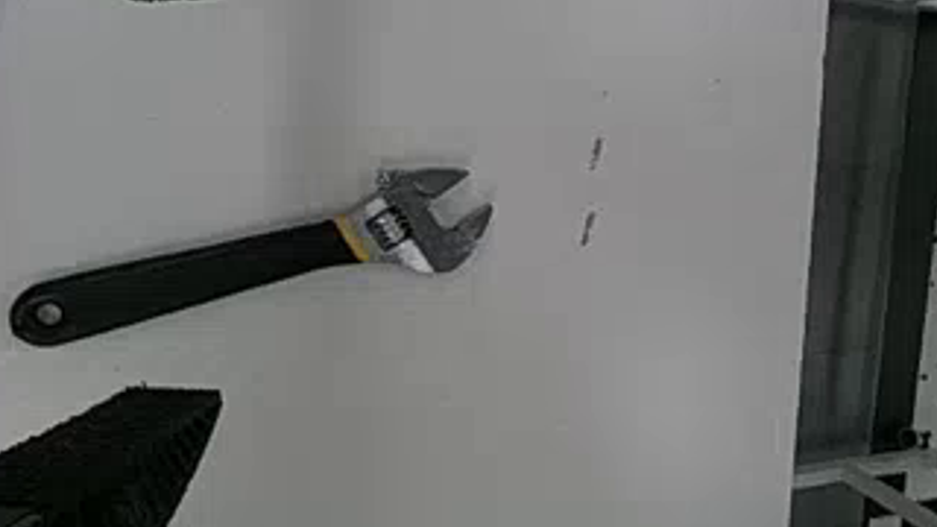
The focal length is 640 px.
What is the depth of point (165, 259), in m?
0.252
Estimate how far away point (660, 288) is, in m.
0.328
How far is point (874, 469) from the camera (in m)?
1.343
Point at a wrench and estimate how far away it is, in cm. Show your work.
Pixel: (95, 303)
Endpoints: (18, 296), (493, 208)
Size in pixels = sqrt((493 - 18)^2 + (296 - 208)^2) = 483 px
Physical size ≈ 19.0 cm
Distance from the camera = focal length * physical size / size in pixels = 640 * 19.0 / 483 = 25.2 cm
